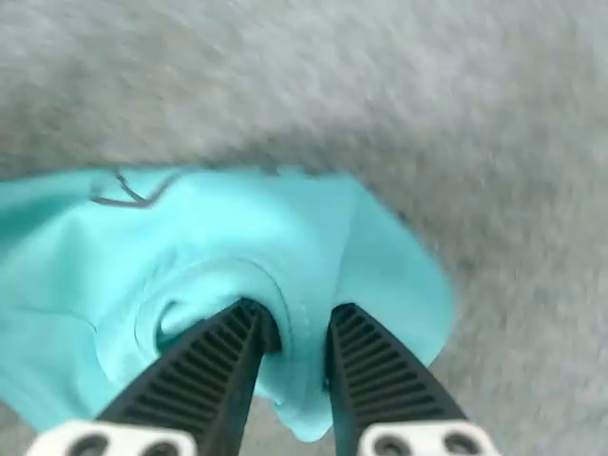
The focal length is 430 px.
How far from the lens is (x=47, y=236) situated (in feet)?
0.683

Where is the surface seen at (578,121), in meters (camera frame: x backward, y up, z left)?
(-0.260, 0.065, -0.160)

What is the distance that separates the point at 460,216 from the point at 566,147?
0.076 m

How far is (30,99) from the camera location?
0.234m

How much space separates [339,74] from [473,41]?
0.080 metres

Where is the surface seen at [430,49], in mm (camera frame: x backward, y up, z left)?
(-247, 103, -68)

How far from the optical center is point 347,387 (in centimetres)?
9.2

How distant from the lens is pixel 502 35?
0.249 metres

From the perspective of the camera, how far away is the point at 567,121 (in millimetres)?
259

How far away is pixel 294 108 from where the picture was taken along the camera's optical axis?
0.807 feet

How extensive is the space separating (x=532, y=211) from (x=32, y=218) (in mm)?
278

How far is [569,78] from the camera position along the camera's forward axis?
0.839ft

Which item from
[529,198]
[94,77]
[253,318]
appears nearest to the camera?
[253,318]

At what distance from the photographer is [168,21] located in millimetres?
234

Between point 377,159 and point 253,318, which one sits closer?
point 253,318

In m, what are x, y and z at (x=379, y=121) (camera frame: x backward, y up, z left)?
(-0.251, 0.063, -0.039)

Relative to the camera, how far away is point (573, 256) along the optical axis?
10.70 inches

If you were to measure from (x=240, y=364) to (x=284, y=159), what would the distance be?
0.546 feet

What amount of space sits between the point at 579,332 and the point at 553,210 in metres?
0.084

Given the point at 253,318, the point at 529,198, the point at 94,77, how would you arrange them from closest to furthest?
the point at 253,318
the point at 94,77
the point at 529,198

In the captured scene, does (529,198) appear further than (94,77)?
Yes

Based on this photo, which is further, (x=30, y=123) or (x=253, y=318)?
(x=30, y=123)

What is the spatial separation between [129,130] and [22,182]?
2.36 inches
